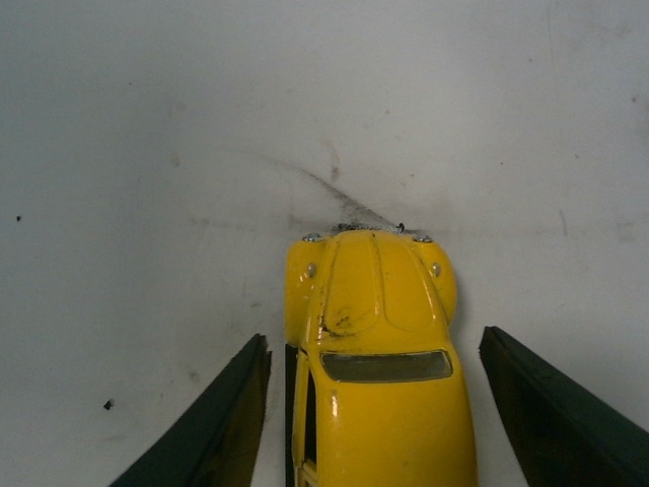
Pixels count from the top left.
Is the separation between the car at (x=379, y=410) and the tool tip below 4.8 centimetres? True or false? True.
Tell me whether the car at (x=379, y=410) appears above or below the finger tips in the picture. Below.
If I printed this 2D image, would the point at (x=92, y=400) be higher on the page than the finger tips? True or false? False.
